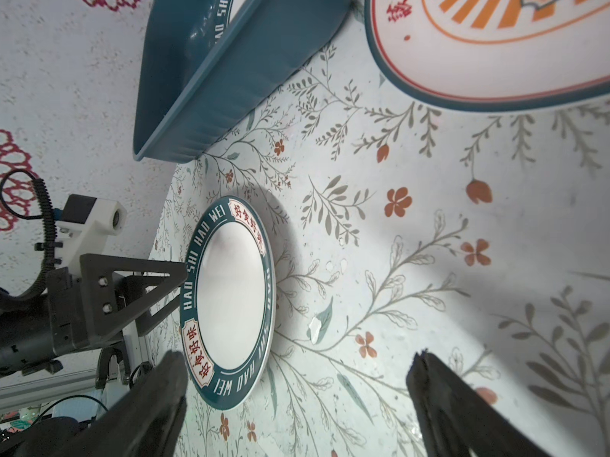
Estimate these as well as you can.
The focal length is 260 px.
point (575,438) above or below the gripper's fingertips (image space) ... below
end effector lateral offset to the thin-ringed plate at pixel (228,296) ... left 74 millimeters
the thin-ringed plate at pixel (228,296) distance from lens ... 261 millimeters
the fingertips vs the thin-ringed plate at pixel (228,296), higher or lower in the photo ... lower
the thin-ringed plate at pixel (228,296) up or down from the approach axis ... down
